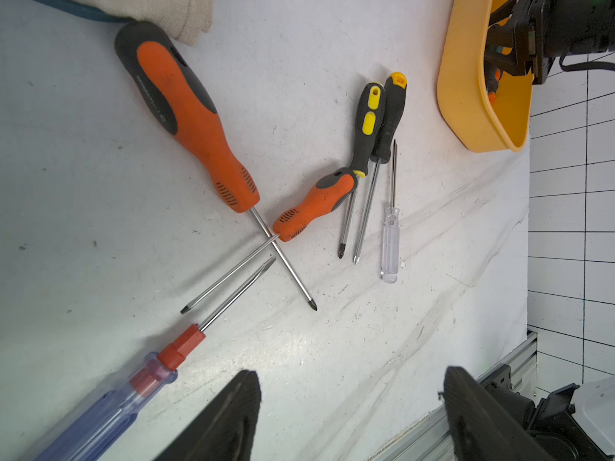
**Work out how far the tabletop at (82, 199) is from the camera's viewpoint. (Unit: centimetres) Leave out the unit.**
14.8

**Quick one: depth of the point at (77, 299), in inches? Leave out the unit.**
5.8

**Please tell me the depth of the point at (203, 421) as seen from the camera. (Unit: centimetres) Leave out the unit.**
6.5

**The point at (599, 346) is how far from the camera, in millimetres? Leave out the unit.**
469

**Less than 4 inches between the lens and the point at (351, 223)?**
No

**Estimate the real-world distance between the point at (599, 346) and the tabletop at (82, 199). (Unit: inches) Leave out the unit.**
33.1

